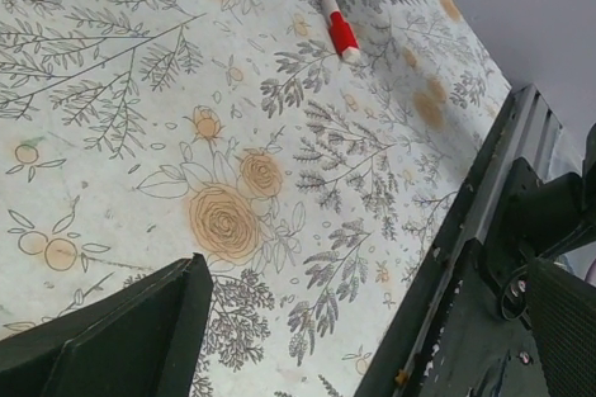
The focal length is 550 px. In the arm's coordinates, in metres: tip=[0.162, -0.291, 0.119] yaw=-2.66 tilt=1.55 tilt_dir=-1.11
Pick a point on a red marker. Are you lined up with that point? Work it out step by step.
Red marker: at (340, 32)
Spot straight below the gripper: (164, 370)
Error right in the image: about 0.065 m
Error up in the image: about 0.272 m
Image right, in the arm's axes = (cos(yaw), sin(yaw)) = (cos(-2.66), sin(-2.66)) = (-0.886, -0.463)
Image up, in the arm's axes = (-sin(yaw), cos(yaw)) = (0.463, -0.886)
Move = error right * image right + error up * image up = 0.065 * (-0.886, -0.463) + 0.272 * (0.463, -0.886) = (0.068, -0.271) m
Goal = tip + move = (0.162, -0.291) + (0.068, -0.271) = (0.230, -0.562) m
Distance to move = sqrt(0.068^2 + (-0.271)^2) = 0.279 m
Lined up (within 0.02 m)? 0.279 >= 0.02, so no
